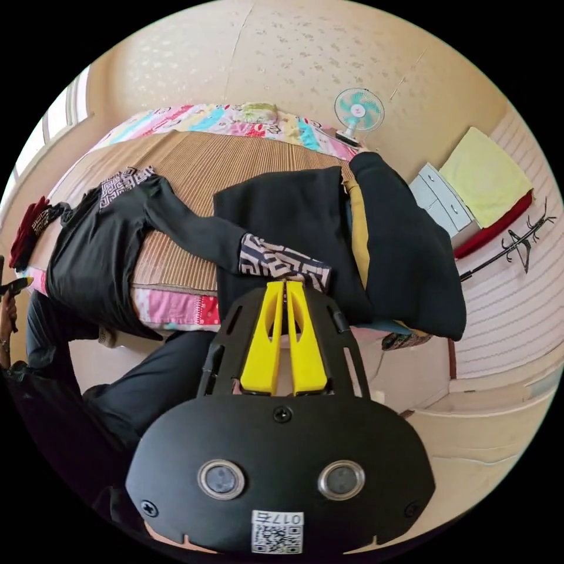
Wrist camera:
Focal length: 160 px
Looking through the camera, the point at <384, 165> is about 24 cm away.
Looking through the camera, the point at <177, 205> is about 34 cm away.
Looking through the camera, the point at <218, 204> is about 27 cm away.
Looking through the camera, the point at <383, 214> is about 22 cm away.
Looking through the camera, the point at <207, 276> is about 32 cm away.
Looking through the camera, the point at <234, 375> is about 6 cm away.
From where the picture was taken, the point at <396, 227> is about 21 cm away.
